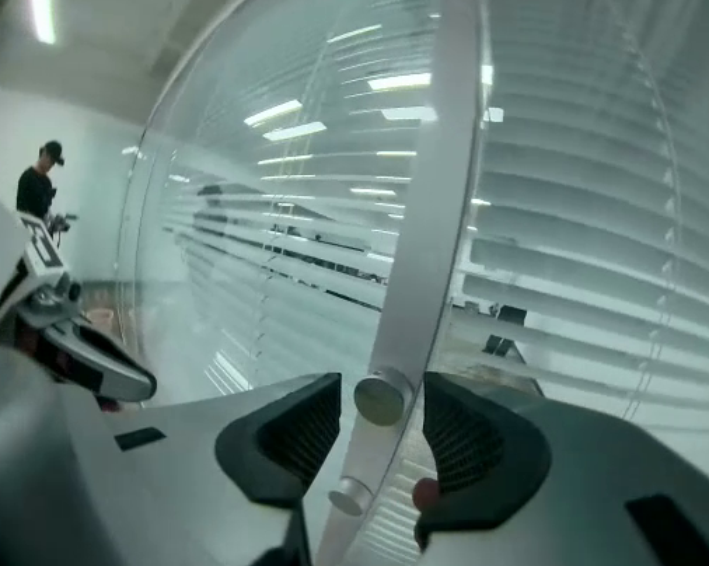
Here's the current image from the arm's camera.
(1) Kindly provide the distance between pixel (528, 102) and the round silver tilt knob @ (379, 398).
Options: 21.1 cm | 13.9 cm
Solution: 21.1 cm
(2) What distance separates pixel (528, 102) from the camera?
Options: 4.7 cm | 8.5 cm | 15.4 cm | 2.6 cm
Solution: 8.5 cm
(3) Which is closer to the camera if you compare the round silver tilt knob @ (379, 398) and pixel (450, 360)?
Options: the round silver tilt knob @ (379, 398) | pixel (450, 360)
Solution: the round silver tilt knob @ (379, 398)
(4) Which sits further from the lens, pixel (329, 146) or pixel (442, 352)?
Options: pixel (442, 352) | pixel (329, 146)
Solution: pixel (329, 146)
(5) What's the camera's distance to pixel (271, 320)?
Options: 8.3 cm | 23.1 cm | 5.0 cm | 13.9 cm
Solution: 23.1 cm
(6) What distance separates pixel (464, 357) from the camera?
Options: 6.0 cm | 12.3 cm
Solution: 12.3 cm
